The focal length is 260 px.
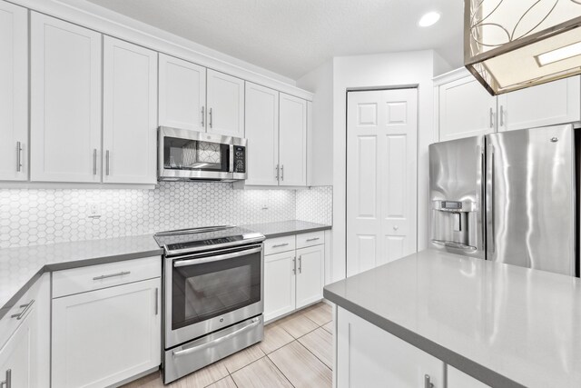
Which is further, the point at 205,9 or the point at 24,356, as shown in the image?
the point at 205,9

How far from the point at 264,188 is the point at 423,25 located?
2097 millimetres

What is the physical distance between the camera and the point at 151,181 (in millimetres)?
2025

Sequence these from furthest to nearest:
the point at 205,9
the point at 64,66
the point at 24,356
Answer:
the point at 205,9 > the point at 64,66 > the point at 24,356

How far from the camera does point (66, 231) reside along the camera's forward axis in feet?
6.30

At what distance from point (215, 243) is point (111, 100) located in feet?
4.21

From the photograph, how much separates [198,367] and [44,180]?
1.64 meters

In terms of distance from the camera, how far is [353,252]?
2840mm

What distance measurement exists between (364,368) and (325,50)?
2.80 m

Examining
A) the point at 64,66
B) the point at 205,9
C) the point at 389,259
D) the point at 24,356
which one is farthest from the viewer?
the point at 389,259

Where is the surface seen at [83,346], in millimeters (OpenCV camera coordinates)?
(-1229, 908, 1528)

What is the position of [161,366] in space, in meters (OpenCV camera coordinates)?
(-0.92, 1.23, 1.83)

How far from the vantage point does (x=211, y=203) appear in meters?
2.65

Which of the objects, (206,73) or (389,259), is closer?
(206,73)

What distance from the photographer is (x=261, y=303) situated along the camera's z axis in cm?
227

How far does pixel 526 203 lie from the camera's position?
178cm

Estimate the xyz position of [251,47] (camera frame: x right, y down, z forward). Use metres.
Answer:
(-0.40, -1.51, 2.65)

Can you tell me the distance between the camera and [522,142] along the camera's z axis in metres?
1.81

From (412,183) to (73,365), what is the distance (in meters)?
3.00

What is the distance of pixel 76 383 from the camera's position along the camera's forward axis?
1.51m

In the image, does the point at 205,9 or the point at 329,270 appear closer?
the point at 205,9

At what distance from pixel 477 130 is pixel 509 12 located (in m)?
1.77

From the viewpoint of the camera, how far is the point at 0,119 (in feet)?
4.89
